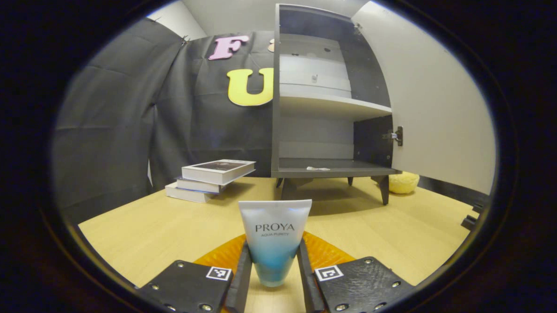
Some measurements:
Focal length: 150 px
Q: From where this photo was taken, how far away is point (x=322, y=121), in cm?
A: 63.1 cm
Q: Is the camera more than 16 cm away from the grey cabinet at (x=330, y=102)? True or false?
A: true
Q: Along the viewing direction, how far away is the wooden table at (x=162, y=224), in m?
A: 0.252 m
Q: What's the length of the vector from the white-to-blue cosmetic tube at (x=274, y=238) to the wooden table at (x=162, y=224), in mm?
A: 353 mm
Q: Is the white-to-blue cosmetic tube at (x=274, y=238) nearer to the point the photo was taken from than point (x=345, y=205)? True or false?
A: true
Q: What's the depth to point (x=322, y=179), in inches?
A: 30.6 in
